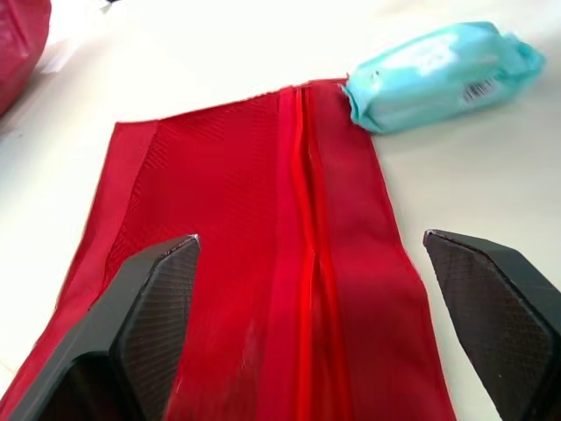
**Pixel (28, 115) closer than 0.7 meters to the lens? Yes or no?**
yes

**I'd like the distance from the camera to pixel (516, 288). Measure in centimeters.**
6.5 centimeters

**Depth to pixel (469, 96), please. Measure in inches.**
7.1 inches

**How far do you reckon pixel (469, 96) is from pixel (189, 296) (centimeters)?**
17.4 centimeters

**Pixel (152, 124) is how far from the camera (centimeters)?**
26.0 centimeters

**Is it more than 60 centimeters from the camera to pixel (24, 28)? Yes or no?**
no

